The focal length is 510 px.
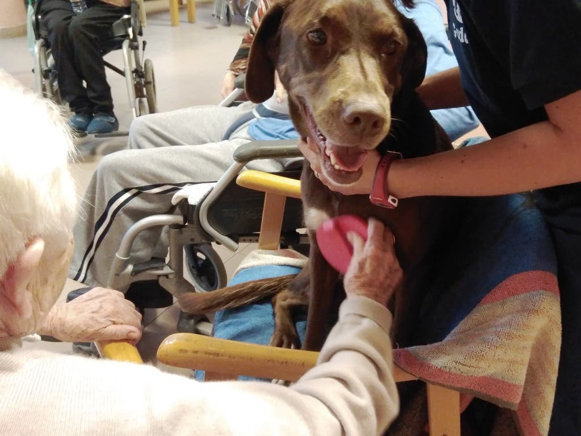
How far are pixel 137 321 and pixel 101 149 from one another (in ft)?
8.72

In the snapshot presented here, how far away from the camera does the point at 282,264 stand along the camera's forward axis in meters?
1.52

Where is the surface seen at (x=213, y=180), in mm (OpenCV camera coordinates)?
(-269, -129, 1770)

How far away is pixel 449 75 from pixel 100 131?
2794 mm

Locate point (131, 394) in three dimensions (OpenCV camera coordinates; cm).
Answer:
(-17, 19, 55)

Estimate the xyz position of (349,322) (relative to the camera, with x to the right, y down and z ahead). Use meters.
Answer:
(0.09, 0.17, 0.81)

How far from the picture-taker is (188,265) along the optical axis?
2133mm

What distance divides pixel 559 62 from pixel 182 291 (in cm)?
149

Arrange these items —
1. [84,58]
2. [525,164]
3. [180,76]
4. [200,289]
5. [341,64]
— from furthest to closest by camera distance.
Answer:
[180,76] > [84,58] > [200,289] > [341,64] > [525,164]

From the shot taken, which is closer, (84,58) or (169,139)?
(169,139)

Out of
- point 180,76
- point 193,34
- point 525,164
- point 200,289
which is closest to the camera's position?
point 525,164

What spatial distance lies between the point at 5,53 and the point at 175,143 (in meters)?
4.36

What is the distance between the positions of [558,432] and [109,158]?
59.1 inches

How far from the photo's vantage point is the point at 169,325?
6.70 ft

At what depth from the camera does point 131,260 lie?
1786mm

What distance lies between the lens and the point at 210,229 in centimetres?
167

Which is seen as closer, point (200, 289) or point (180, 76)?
point (200, 289)

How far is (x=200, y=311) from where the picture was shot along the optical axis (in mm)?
1350

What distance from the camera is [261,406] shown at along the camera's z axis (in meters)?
0.62

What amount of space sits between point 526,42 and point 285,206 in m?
1.07

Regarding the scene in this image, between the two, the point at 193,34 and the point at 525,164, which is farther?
the point at 193,34

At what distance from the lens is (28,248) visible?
0.57 metres

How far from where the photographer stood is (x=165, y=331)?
2.01 metres
